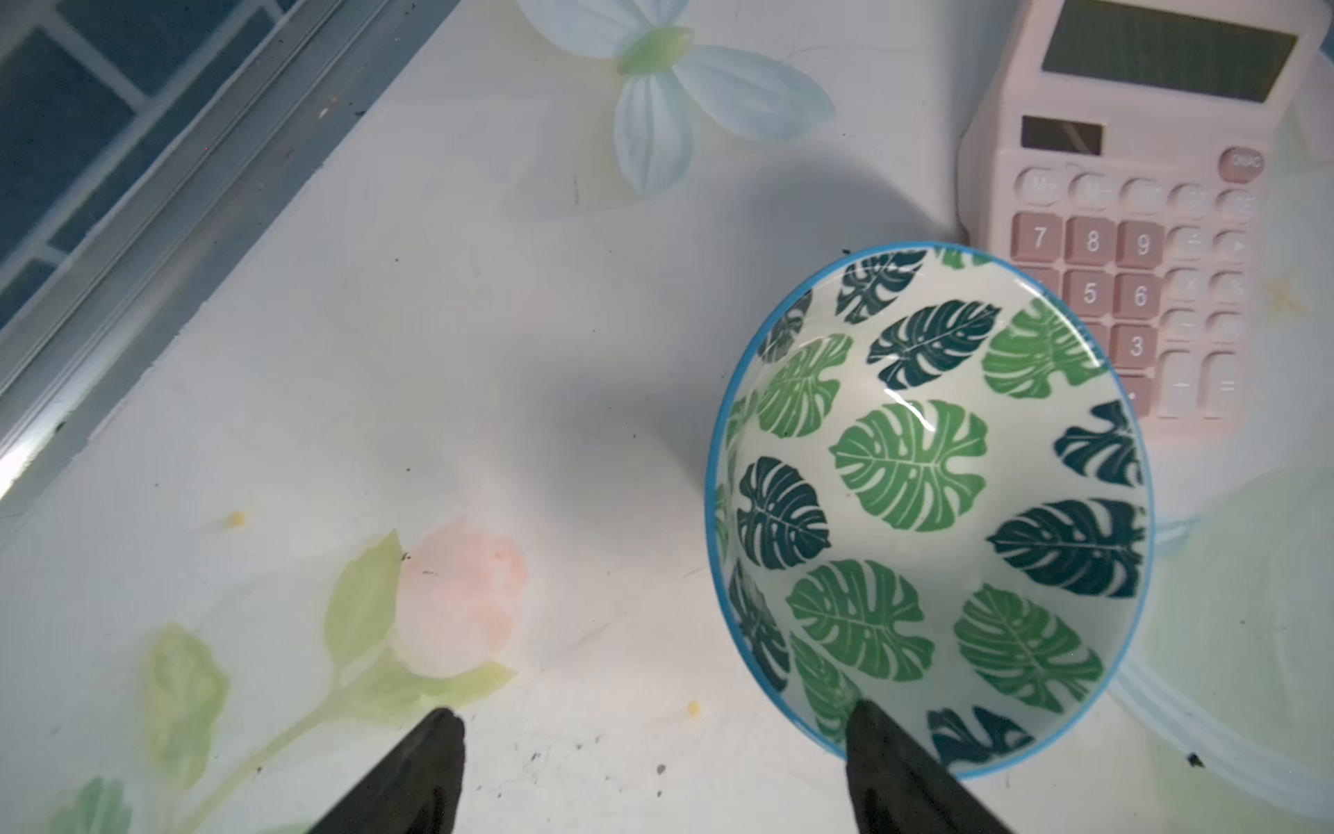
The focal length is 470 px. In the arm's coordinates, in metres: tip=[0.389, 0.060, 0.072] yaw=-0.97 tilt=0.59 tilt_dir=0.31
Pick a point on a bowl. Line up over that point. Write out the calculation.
Bowl: pixel (931, 507)
Where the gripper would land: (619, 626)
Gap right in the image ≈ 0.105 m
Gap up in the image ≈ 0.036 m
Image right, in the arm's axes = (cos(yaw), sin(yaw)) = (cos(-0.97), sin(-0.97)) = (0.565, -0.825)
Image up, in the arm's axes = (-sin(yaw), cos(yaw)) = (0.825, 0.565)
Move = gap right * image right + gap up * image up = 0.105 * (0.565, -0.825) + 0.036 * (0.825, 0.565) = (0.089, -0.066) m
New position = tip + move = (0.389, 0.060) + (0.089, -0.066) = (0.478, -0.006) m
Length of the move = sqrt(0.089^2 + (-0.066)^2) = 0.111 m
Already lined up (within 0.02 m)? 0.111 >= 0.02, so no
